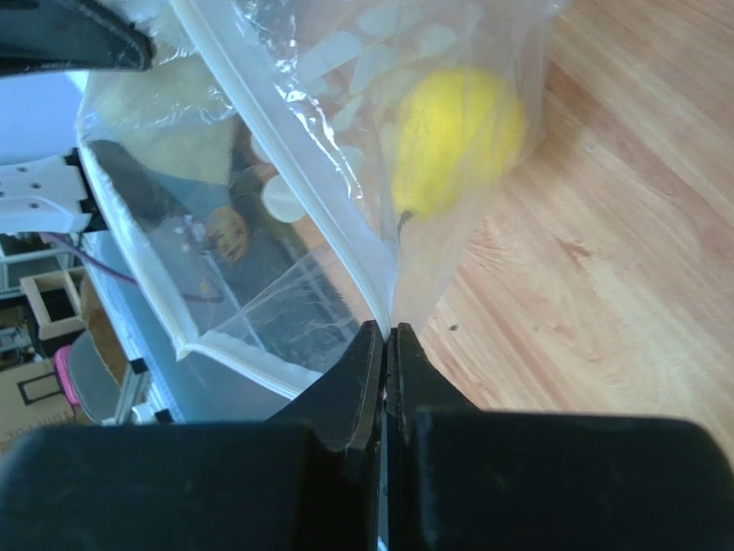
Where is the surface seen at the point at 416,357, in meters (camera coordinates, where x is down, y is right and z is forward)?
(0.018, 0.011, 0.110)

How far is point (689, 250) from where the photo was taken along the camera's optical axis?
0.827 ft

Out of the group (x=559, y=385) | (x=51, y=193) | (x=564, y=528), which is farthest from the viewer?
(x=51, y=193)

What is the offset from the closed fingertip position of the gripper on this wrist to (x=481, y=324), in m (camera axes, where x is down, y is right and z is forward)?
(0.019, 0.080, 0.211)

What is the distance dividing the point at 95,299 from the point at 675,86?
142.6 centimetres

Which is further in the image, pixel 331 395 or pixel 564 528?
pixel 331 395

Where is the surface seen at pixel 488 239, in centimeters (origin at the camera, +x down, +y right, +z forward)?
(-2.5, 8.5, 34.0)

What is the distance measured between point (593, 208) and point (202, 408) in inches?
26.55

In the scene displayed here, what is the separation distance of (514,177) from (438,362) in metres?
0.163

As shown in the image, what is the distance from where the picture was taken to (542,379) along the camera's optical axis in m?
0.334

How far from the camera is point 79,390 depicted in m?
1.485

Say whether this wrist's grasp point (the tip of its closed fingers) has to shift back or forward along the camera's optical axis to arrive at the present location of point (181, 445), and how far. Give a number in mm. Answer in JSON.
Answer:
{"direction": "back", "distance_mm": 116}

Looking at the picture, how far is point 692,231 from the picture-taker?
250 millimetres

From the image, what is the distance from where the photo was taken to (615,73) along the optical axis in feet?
0.850

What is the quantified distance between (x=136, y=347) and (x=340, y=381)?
3.135 feet

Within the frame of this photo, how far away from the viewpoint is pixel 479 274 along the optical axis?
0.353 metres

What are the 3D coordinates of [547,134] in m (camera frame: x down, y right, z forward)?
(-0.085, 0.109, 0.294)

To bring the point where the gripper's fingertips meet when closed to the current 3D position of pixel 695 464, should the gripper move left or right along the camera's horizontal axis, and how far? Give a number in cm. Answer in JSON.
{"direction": "right", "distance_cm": 1.7}

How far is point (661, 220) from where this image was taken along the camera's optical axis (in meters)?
0.259

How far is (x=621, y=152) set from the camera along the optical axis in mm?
266

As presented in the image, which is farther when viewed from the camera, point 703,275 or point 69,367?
point 69,367

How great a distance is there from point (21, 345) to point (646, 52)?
549.1 centimetres

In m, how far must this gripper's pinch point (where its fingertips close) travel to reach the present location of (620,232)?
0.193

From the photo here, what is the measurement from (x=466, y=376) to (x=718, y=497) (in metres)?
0.363

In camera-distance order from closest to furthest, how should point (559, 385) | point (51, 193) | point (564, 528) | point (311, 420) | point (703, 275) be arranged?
point (564, 528)
point (311, 420)
point (703, 275)
point (559, 385)
point (51, 193)

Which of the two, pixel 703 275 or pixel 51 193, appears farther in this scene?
pixel 51 193

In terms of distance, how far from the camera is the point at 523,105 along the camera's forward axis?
272mm
